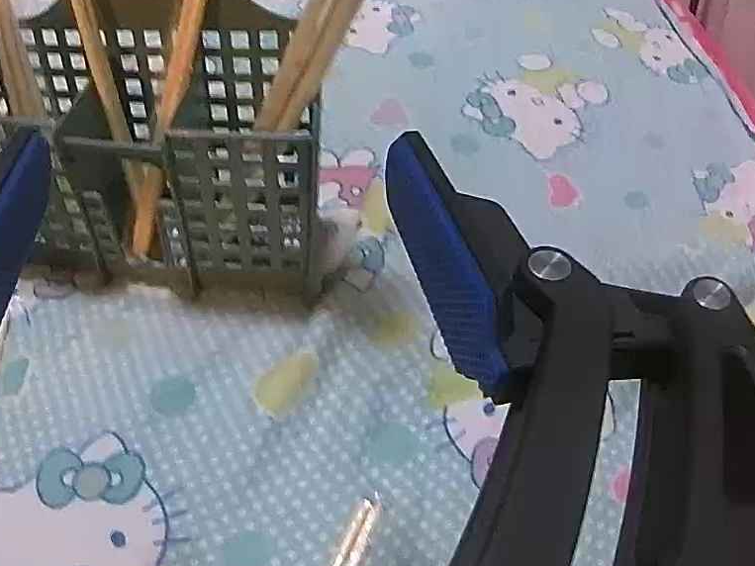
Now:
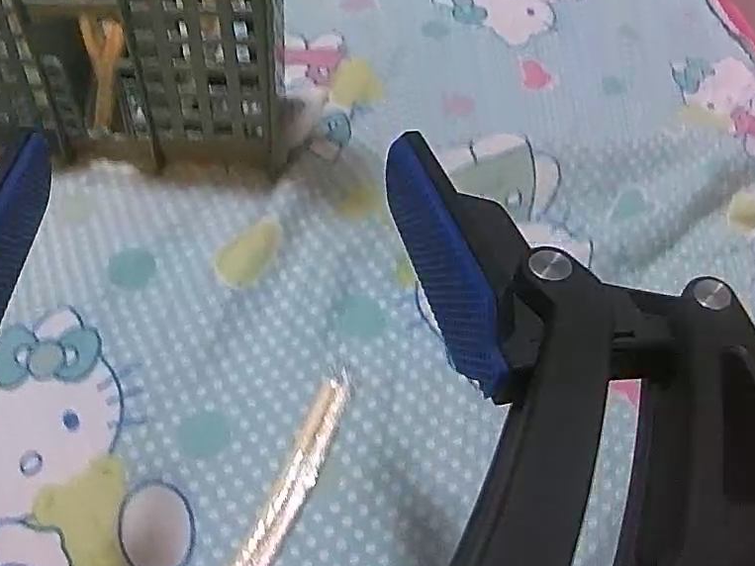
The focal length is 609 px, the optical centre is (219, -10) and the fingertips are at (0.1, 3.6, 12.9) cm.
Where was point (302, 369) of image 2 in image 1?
[338, 491]
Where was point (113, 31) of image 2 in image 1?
[155, 173]
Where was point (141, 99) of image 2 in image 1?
[182, 234]
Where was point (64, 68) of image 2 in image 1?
[104, 199]
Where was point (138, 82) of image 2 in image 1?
[179, 219]
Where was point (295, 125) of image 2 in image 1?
[329, 248]
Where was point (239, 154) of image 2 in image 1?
[276, 283]
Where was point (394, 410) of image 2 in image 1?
[421, 527]
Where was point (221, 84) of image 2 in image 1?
[262, 223]
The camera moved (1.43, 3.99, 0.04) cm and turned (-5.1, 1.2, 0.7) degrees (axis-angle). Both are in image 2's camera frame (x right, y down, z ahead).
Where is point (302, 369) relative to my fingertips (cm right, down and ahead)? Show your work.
In image 1: (338, 491)
Lens distortion: too large to triangulate
Depth ≈ 19.3 cm
Right of the camera ≈ 3.1 cm
Down from the camera ≈ 14.1 cm
From the fingertips = (right, down, depth) - fingertips = (3.1, 14.1, 19.3) - (0.1, 3.6, 12.9) = (3.0, 10.5, 6.4) cm
Between the fingers? no
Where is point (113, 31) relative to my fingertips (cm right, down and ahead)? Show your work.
In image 1: (155, 173)
Lens distortion: small
Corrected for the turn = (155, 173) rotated by (5.1, -1.2, -0.7) degrees = (146, 116)
Parallax in y = 116 - 31 = 85 px
Pixels from centre = 116 - (-10) = 126 px
Depth = (focal length * move down - pixels from centre * move ahead) / parallax = (609 * 3.99 - 126 * 0.04) / 85 = (2429.91 - 5.04) / 85 = 2424.87 / 85 = 28.5 cm
Right of the camera = (x - centre x) * depth / focal length = (113 - 219) * 28.5 / 609 = -5.0 cm
Down from the camera = (y - centre y) * depth / focal length = (31 - (-10)) * 28.5 / 609 = 1.9 cm
From the fingertips = (right, down, depth) - fingertips = (-5.0, 1.9, 28.5) - (0.1, 3.6, 12.9) = (-5.1, -1.7, 15.6) cm
Between the fingers? no
